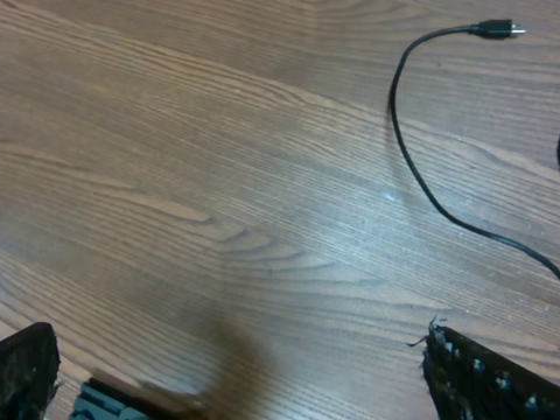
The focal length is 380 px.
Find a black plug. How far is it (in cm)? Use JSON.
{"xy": [492, 29], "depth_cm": 37.9}
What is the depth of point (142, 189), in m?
0.417
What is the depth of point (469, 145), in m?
0.374
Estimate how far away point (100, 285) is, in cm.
41.1
